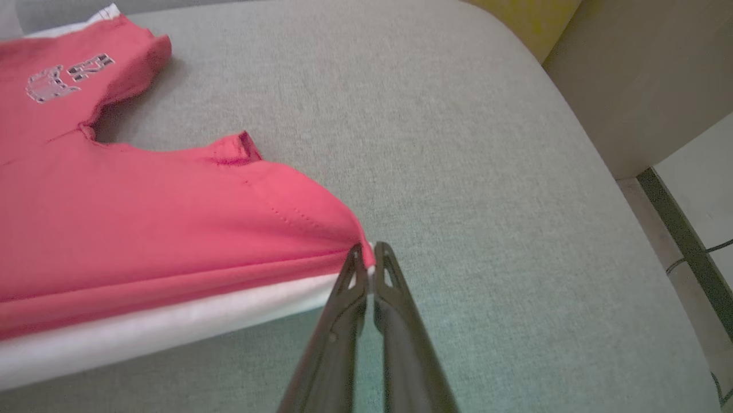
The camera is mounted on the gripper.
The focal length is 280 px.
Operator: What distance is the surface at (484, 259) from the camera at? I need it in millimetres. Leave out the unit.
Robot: 187
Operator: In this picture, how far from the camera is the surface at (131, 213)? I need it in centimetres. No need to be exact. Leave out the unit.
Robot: 15
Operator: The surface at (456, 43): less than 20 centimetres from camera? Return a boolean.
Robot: false
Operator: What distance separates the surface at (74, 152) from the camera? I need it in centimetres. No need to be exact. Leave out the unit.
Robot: 17
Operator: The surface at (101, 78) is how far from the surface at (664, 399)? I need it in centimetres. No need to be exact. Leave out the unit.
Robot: 44
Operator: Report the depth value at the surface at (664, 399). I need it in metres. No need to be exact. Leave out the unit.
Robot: 0.16
